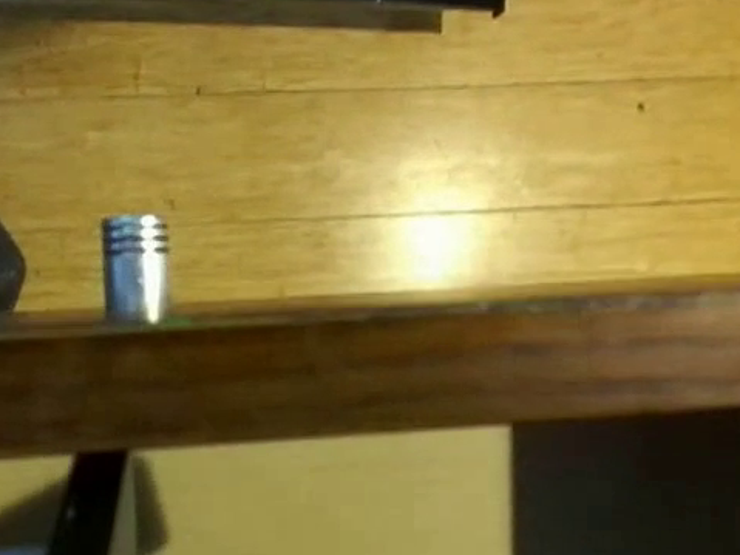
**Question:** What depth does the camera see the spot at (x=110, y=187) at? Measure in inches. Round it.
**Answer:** About 46 in

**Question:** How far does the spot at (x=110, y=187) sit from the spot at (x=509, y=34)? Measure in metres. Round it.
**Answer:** About 0.45 m

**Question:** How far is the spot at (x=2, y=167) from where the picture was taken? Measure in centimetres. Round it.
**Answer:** About 114 cm

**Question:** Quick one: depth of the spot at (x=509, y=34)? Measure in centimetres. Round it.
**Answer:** About 125 cm

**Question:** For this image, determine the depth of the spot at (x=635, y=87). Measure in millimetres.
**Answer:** About 1288 mm

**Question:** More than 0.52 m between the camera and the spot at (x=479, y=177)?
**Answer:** Yes

